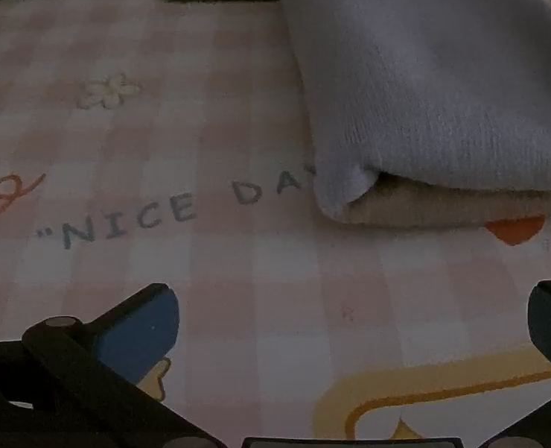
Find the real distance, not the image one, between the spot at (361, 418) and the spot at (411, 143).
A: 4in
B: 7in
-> A
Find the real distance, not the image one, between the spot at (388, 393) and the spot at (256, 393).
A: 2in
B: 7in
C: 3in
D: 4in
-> A
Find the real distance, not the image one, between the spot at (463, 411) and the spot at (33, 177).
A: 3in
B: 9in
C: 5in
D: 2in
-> B
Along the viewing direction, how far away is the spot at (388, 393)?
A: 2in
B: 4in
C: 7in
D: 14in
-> C
